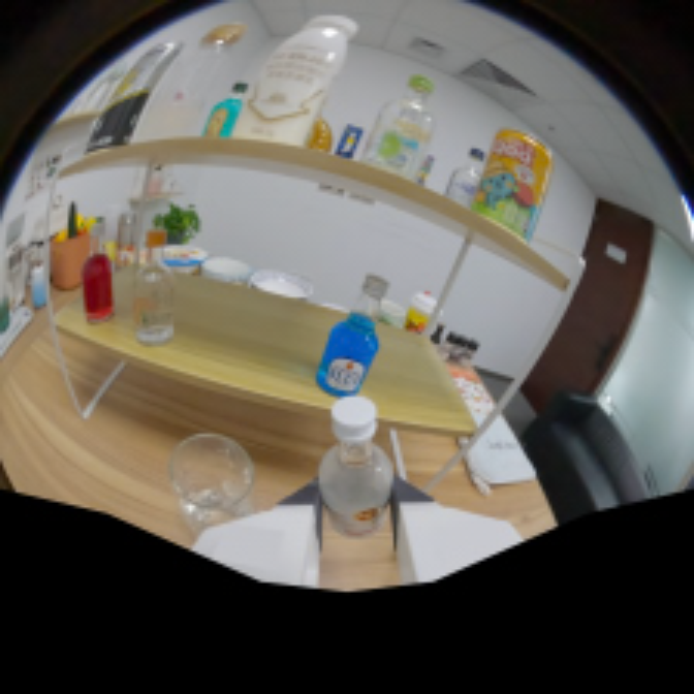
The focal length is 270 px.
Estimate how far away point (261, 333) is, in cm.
26.8
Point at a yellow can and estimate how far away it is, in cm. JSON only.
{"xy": [512, 190], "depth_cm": 13.7}
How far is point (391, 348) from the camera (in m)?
0.332
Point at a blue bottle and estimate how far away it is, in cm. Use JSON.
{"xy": [351, 342], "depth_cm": 19.9}
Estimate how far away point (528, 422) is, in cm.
204.6
